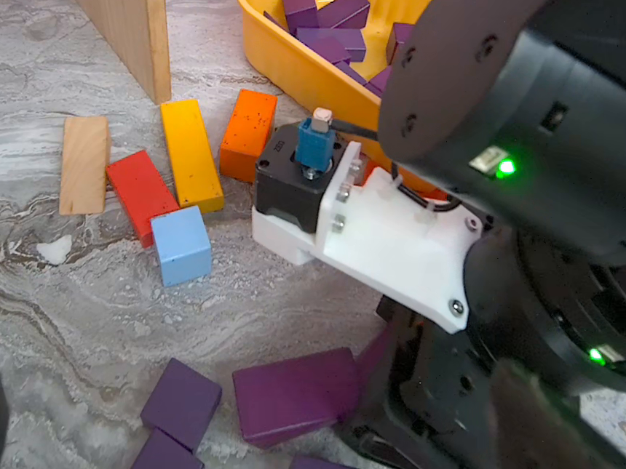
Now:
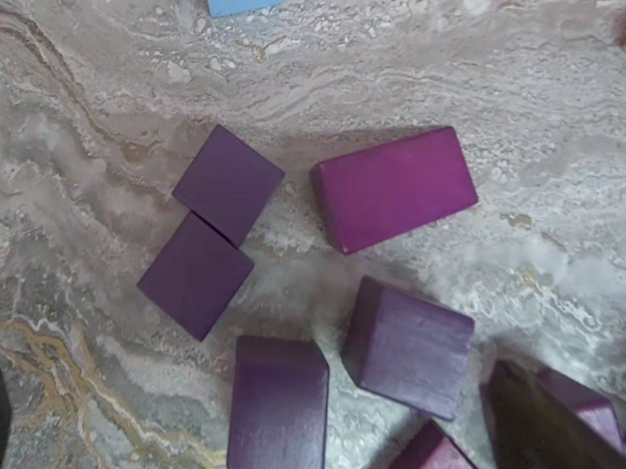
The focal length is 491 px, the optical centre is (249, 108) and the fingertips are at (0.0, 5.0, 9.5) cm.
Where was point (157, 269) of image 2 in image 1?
out of view
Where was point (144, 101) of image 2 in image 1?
[117, 353]
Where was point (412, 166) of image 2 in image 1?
[308, 370]
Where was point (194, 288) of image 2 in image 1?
out of view
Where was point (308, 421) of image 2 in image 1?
out of view
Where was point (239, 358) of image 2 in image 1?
out of view
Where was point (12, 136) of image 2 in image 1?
[14, 393]
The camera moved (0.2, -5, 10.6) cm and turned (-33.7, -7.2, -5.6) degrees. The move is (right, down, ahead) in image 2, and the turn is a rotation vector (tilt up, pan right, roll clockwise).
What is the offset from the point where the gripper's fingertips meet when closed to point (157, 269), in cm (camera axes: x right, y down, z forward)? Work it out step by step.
In image 1: out of view, so can't triangulate
Depth ≈ 17.0 cm
Right of the camera ≈ -3.2 cm
Down from the camera ≈ 5.2 cm
Offset = (right, down, depth) - fingertips = (-3.2, 5.2, 17.0) - (0.0, 5.0, 9.5) = (-3.2, 0.2, 7.5) cm
Between the fingers? no
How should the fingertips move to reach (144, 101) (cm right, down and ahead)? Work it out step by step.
In image 1: (117, 353)
Lens distortion: small, but non-square pixels can throw off triangulation
Depth ≈ 19.6 cm
Right of the camera = (x - centre x) * depth / focal length = (144 - 249) * 19.6 / 491 = -4.2 cm
Down from the camera = (y - centre y) * depth / focal length = (101 - 108) * 19.6 / 491 = -0.3 cm
Offset = (right, down, depth) - fingertips = (-4.2, -0.3, 19.6) - (0.0, 5.0, 9.5) = (-4.2, -5.3, 10.1) cm
Between the fingers? no
